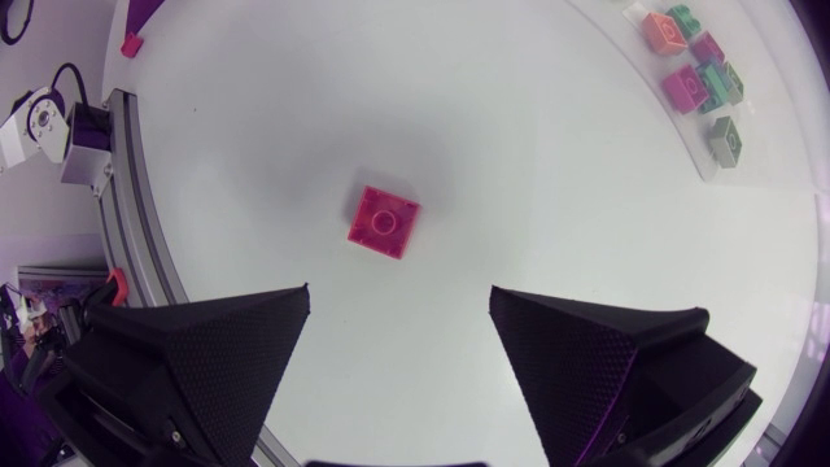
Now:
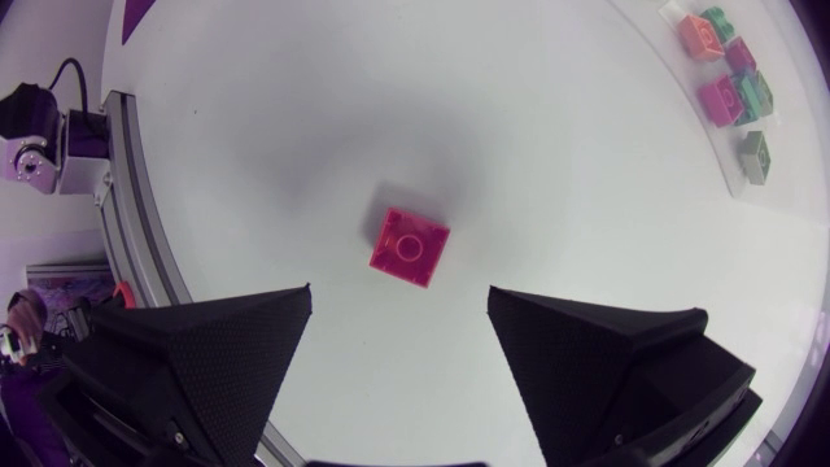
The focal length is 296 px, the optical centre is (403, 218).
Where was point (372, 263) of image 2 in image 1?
[350, 238]
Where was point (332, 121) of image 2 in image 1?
[318, 117]
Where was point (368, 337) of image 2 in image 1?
[349, 316]
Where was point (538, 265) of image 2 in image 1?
[506, 242]
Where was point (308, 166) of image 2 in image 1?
[295, 158]
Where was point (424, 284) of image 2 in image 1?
[398, 256]
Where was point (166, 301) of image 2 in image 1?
[158, 288]
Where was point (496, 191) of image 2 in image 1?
[463, 175]
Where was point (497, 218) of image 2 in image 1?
[465, 199]
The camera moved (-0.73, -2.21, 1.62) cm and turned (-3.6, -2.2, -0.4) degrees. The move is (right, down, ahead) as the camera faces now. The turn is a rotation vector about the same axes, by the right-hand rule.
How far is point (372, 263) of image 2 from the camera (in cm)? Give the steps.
Match in image 1: (350, 238)
Lens distortion: small
Without the rotation = (350, 238) rotated by (3.6, 2.2, 0.4) degrees = (362, 219)
Disparity in y = 219 - 263 = -44 px
Pixels from centre = 219 - 218 = 1 px
Depth = (focal length * move down - pixels from centre * move ahead) / disparity = (296 * (-2.21) - 1 * 1.62) / (-44) = (-654.16 - 1.62) / (-44) = -655.78 / (-44) = 14.9 cm
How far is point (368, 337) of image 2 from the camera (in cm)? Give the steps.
Match in image 1: (349, 316)
Lens distortion: too large to triangulate
Depth: about 17.4 cm
